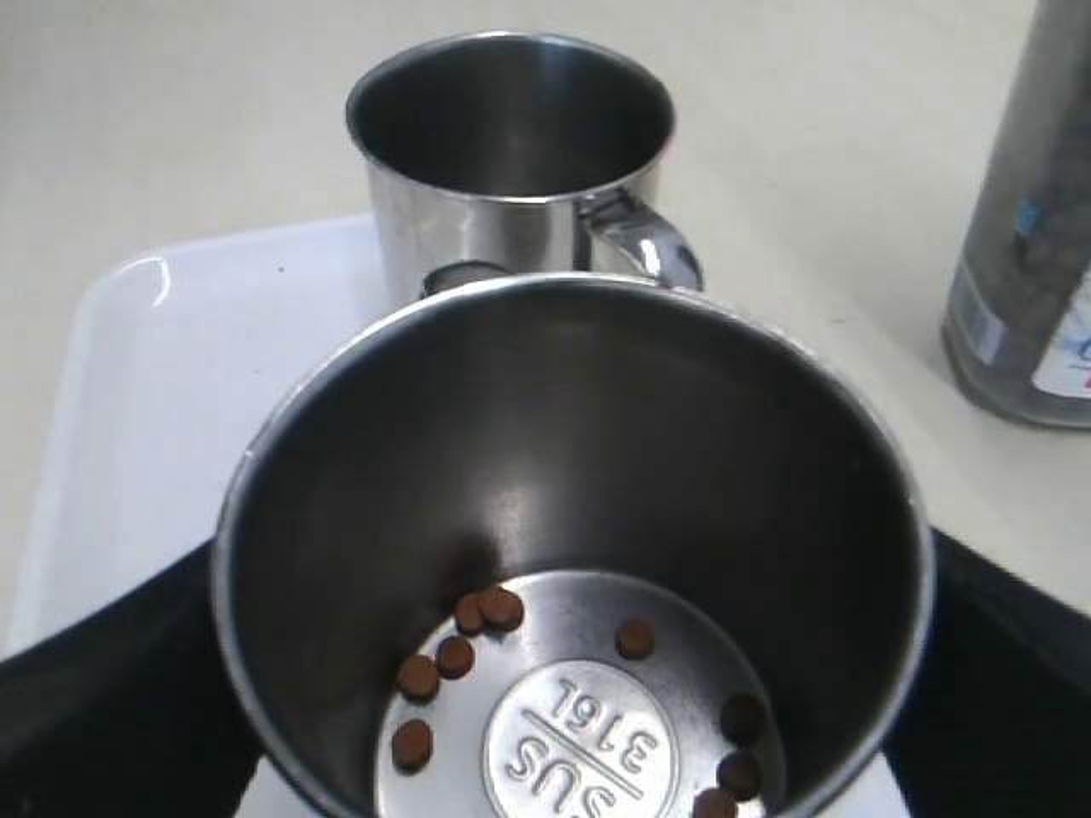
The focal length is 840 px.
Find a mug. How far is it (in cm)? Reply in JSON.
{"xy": [513, 145], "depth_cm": 26.2}
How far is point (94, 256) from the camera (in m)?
0.316
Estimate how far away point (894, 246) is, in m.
0.305
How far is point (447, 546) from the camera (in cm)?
12.7
